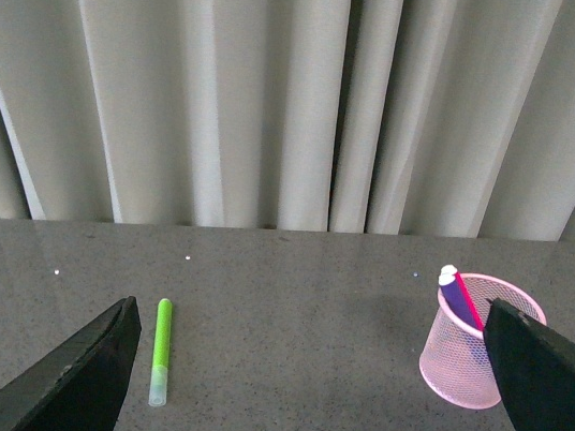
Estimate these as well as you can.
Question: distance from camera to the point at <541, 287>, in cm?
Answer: 58.6

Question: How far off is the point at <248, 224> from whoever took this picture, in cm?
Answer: 67.0

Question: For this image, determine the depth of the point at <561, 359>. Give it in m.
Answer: 0.078

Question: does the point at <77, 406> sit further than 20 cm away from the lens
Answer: no

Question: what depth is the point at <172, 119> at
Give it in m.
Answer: 0.601

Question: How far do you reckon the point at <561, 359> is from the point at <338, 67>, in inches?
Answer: 19.8

